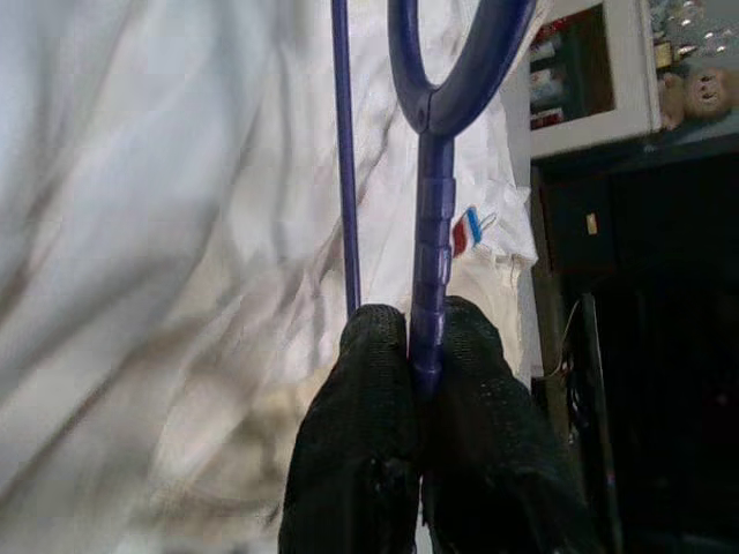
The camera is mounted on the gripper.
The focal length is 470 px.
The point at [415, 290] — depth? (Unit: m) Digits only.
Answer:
0.075
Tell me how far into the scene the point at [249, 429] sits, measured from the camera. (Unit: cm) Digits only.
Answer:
16.3
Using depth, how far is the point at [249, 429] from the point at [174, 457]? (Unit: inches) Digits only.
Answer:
1.2
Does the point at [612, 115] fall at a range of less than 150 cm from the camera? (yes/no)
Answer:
Yes.
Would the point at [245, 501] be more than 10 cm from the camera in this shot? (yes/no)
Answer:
Yes.
